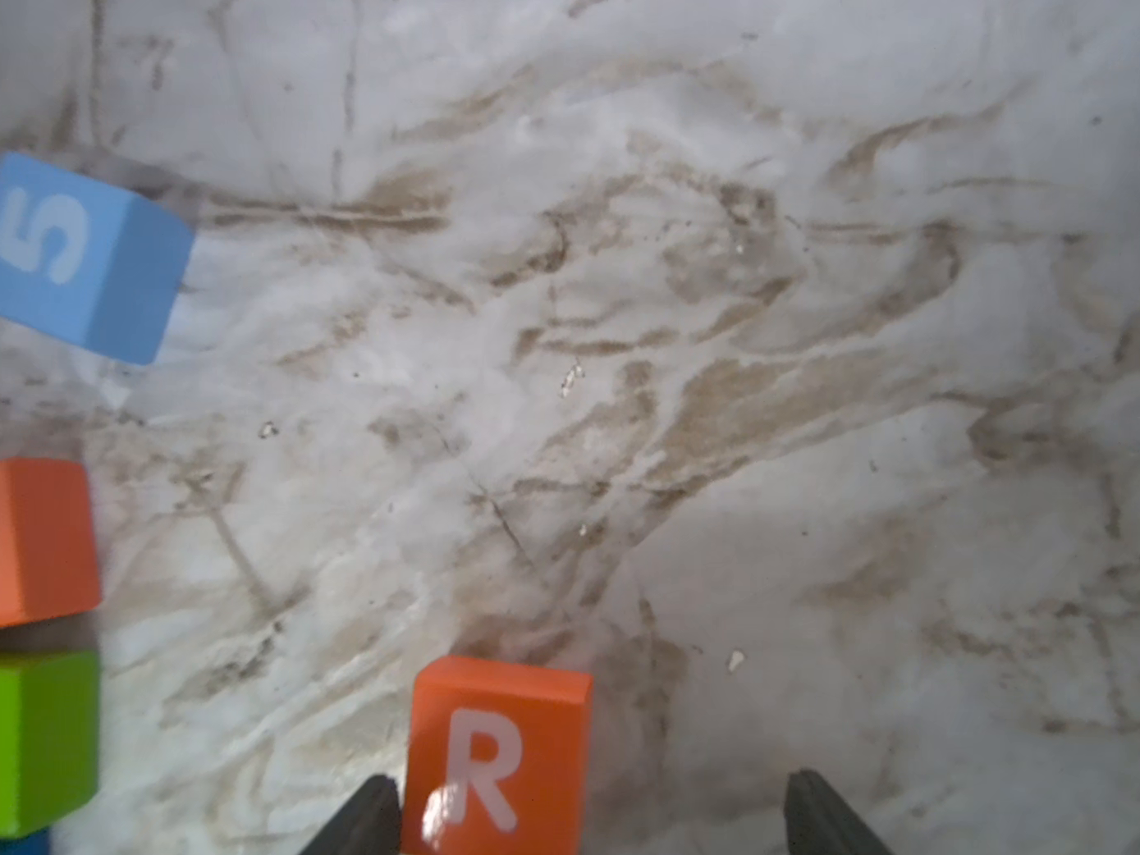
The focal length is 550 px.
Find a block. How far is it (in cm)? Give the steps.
Position in the image: (499, 720)
Opposite edges: (408, 756), (585, 780)
Apparent span = √((585 − 408)² + (780 − 756)²) = 179 px
Real span ≈ 3.0 cm
Depth = focal length × real span / apparent span = 550 × 3.0 / 179 = 9.2 cm
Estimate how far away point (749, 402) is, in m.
0.10
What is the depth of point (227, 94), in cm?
11.9
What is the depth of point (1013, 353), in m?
0.10
